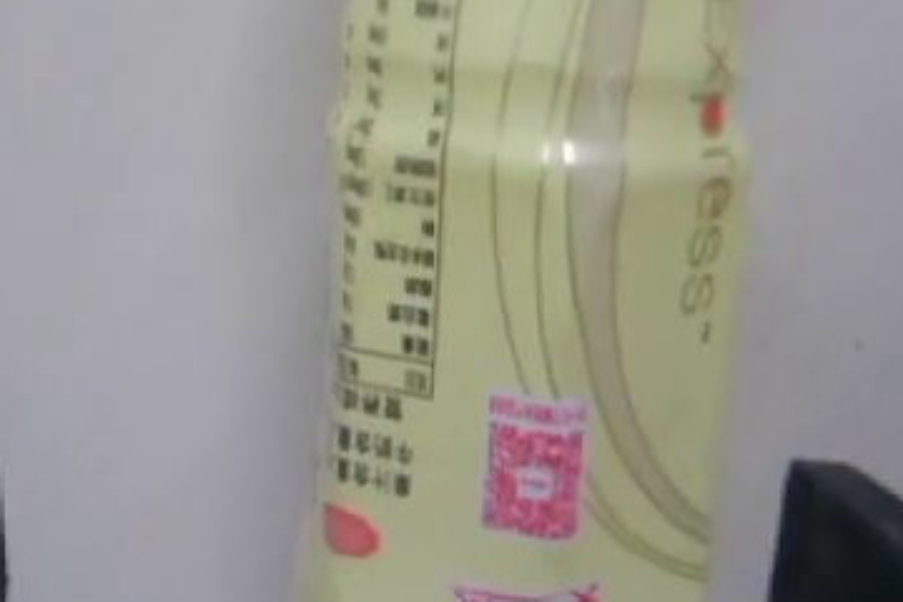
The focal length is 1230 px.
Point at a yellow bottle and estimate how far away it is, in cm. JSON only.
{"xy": [535, 129], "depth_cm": 15.4}
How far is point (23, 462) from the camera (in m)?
0.26
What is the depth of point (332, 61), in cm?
22.5
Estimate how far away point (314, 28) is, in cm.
22.5
